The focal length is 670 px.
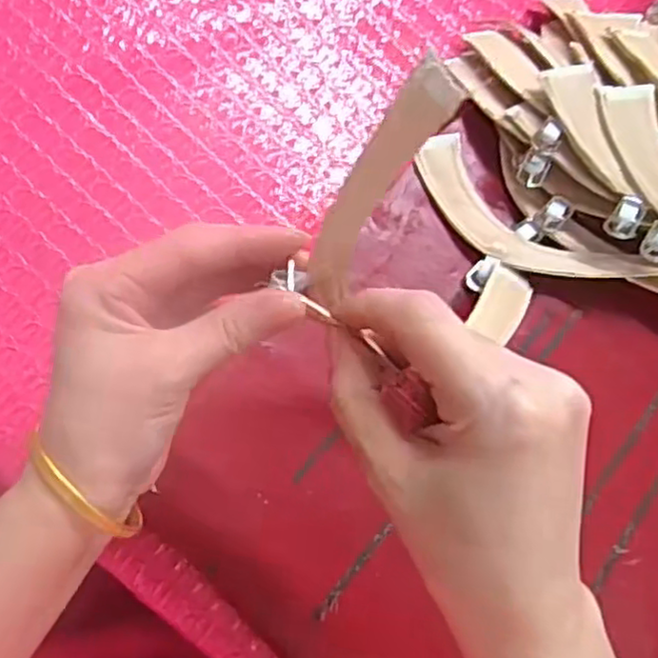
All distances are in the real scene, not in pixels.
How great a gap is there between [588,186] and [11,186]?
29.6 cm

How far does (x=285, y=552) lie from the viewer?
0.324 metres

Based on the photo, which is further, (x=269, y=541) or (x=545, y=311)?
(x=545, y=311)

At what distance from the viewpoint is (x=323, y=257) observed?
0.227 m

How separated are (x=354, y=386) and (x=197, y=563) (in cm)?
15.3

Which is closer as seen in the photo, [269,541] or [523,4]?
[269,541]

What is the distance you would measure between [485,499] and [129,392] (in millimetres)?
111

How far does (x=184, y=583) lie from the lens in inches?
12.67

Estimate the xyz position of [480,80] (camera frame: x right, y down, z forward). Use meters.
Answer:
(0.075, -0.133, 0.396)

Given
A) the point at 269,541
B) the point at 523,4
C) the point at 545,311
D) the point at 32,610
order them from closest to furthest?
the point at 32,610 < the point at 269,541 < the point at 545,311 < the point at 523,4

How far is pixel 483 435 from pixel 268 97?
268mm

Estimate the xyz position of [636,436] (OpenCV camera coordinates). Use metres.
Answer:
(0.154, 0.059, 0.393)

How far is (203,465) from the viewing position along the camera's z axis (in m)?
0.317

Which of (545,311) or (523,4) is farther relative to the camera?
(523,4)

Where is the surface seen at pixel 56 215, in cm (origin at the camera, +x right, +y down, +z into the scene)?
(-14.7, -6.0, 33.9)

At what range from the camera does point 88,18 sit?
364 millimetres

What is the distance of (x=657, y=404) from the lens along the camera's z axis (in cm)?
40.1

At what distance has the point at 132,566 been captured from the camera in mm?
319

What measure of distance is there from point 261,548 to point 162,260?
0.167m

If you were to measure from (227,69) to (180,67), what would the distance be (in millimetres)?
27

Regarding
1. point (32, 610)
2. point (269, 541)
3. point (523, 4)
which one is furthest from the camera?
point (523, 4)

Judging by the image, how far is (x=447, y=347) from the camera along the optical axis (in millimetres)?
198

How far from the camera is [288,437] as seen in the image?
32.5 cm
